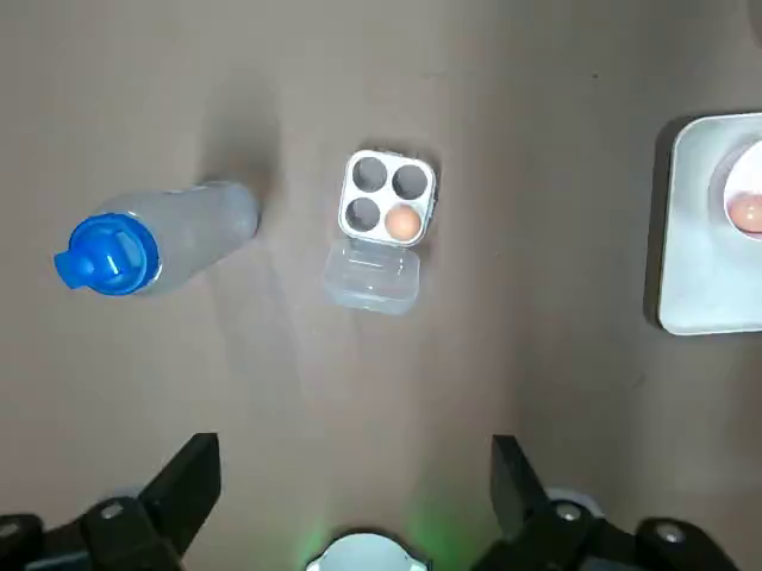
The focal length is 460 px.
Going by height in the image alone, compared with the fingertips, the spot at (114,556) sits lower.
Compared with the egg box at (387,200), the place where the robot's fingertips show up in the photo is lower.
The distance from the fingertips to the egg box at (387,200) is 0.419 metres.
